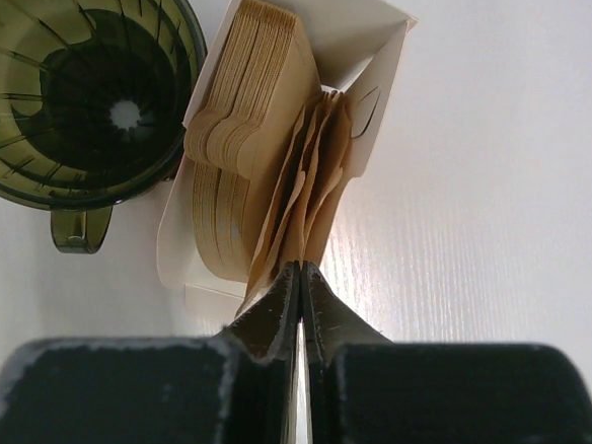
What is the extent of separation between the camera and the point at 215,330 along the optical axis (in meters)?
0.242

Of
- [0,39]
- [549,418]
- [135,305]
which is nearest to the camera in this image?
[549,418]

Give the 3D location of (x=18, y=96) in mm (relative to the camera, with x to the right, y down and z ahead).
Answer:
(-123, -55, 172)

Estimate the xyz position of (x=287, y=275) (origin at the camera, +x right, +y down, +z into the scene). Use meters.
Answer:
(-0.003, 0.016, 0.124)

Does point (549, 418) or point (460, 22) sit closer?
point (549, 418)

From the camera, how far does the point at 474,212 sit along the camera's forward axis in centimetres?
26.5

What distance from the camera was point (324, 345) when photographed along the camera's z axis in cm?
7.3

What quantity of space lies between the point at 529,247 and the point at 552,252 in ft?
0.066

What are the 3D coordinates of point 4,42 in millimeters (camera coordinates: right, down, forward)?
(-122, -75, 163)

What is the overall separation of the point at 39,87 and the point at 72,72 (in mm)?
18

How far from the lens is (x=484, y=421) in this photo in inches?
1.12

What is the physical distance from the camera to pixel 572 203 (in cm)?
27.7

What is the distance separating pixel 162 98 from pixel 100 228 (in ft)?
0.257

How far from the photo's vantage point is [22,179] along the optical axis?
15.4cm

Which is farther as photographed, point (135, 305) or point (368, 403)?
point (135, 305)

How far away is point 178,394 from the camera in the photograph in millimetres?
30

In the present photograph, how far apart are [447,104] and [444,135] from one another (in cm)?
2.0

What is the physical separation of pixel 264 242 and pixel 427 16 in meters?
0.201

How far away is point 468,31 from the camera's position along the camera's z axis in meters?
0.259

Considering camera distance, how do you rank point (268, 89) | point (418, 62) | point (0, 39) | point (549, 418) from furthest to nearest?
point (418, 62) → point (0, 39) → point (268, 89) → point (549, 418)

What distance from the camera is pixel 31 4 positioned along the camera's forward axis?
0.162 m

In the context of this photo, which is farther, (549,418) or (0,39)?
(0,39)

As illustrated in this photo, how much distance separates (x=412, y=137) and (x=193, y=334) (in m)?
0.188
